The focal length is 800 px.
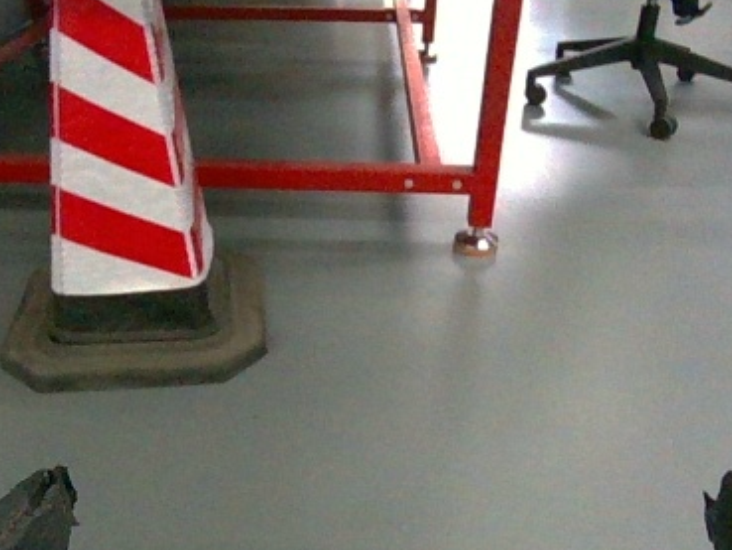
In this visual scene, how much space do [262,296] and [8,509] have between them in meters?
1.15

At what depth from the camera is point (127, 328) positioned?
1.09m

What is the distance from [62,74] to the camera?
96.4 cm

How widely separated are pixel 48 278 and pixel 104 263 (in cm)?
24.7

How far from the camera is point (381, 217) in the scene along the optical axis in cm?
157.4

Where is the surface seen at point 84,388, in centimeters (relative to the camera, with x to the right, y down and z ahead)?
(-38.0, 15.3, 104.7)

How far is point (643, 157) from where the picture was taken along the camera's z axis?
6.252 ft

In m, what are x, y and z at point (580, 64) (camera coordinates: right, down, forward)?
(0.577, -0.569, 2.228)

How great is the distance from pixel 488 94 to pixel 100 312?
2.282 feet

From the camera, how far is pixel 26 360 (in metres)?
1.04

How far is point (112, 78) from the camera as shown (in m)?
0.97

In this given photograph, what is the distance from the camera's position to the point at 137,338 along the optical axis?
3.578 feet

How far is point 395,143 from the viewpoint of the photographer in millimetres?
1917

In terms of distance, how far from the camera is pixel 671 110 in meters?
2.25

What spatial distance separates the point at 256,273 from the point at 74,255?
1.064ft

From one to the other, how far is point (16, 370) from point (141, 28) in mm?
481

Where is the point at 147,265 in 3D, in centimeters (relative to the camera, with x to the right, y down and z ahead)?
(-29.5, -1.3, 106.0)
